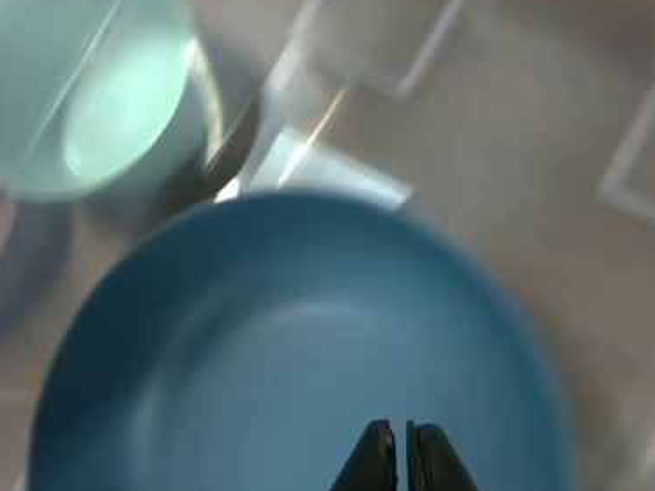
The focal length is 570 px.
Please tell me the depth of the spot at pixel 544,239 as seen from the camera. I need it in cm. No need to be exact.
=> 24
Of the spot at pixel 537,398 and the spot at pixel 463,4, which lies nearer to the camera?
=> spot at pixel 537,398
how far away is the spot at pixel 611,71 from the camera in this shot
I need it in cm. No need to be exact.
=> 24
Compute the depth of the spot at pixel 258,186 in camera coordinates. I need it in cm. No need to be exact.
=> 29
Quick one: depth of the spot at pixel 496,85? I need it in cm. No need to be exact.
=> 26
Is the gap between the camera and the spot at pixel 196,352 smaller than 18 cm? (Y/N)
=> N
Say how far the spot at pixel 537,398 is from the spot at pixel 611,71. I need it in cm. No need to be exact.
=> 15
